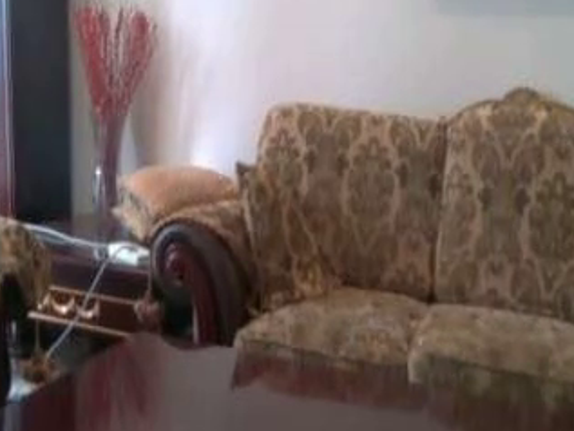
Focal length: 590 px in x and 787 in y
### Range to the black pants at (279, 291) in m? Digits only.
No black pants in this image.

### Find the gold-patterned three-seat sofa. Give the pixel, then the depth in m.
(549, 261), 2.07 m

